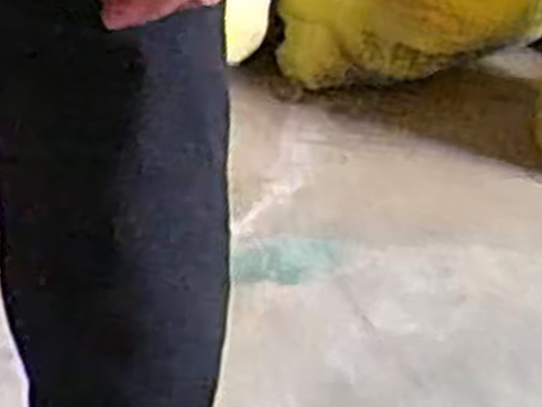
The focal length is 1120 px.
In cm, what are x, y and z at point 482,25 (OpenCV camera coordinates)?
(26.5, -22.4, 138.8)

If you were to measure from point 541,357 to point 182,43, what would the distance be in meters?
0.562

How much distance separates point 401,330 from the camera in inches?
39.70

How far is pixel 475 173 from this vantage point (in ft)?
4.110

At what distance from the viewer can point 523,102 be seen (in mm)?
1333

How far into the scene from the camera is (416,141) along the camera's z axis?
1.279 m

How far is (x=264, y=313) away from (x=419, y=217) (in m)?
0.243

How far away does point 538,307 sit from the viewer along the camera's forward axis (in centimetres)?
106.5

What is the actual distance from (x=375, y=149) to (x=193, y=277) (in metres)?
0.643

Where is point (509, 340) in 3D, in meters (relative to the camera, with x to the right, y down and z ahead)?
(0.216, 0.124, 1.011)

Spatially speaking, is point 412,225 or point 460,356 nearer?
point 460,356

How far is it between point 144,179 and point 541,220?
74.5 centimetres

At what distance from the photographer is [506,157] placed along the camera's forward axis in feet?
4.228

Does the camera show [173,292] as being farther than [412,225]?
No

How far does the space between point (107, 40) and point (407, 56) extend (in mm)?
860

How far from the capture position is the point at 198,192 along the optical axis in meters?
0.604

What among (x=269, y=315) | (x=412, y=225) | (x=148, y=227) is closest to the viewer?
(x=148, y=227)

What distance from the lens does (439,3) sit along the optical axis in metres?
1.341

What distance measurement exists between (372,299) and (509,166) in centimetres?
33.2

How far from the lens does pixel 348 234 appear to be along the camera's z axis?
3.620 feet

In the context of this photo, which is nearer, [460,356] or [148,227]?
[148,227]

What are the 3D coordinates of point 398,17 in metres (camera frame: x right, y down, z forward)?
(0.153, -0.223, 1.329)

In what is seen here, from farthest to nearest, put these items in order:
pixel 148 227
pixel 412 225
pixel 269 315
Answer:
1. pixel 412 225
2. pixel 269 315
3. pixel 148 227
